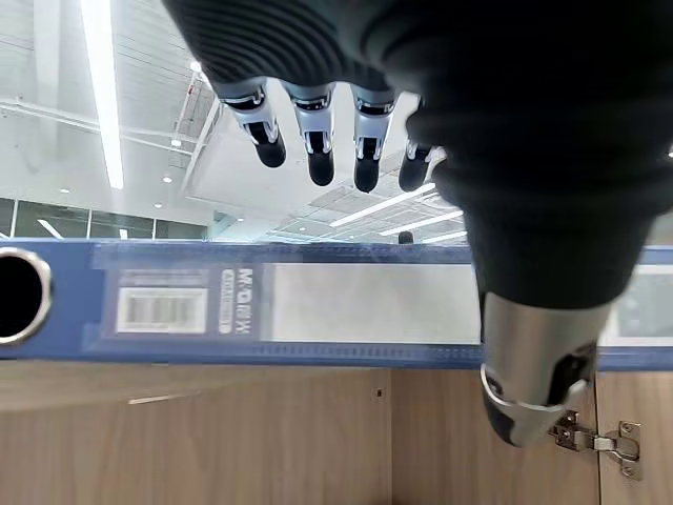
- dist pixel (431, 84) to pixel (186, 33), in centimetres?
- 5.8 centimetres.
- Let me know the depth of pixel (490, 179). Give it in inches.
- 2.2 inches.
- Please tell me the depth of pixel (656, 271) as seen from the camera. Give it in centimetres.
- 10.8 centimetres.
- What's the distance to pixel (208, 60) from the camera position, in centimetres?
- 8.3 centimetres.
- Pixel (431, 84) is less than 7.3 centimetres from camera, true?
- Yep.
